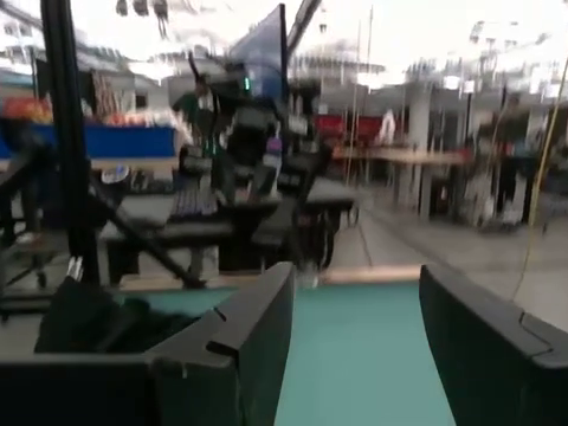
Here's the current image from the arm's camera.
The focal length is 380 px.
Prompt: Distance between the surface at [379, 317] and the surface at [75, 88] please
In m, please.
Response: I get 0.727m.

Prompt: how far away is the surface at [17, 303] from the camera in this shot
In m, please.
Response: That's 0.826m.

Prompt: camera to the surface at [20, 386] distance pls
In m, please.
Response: It's 0.036m away.

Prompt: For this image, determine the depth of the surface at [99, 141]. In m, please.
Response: Its depth is about 2.755m.

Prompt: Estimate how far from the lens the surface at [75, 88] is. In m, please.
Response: 0.742m.

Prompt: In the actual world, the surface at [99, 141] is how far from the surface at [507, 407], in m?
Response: Roughly 3.036m.

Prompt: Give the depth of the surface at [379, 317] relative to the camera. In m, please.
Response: Approximately 0.752m.

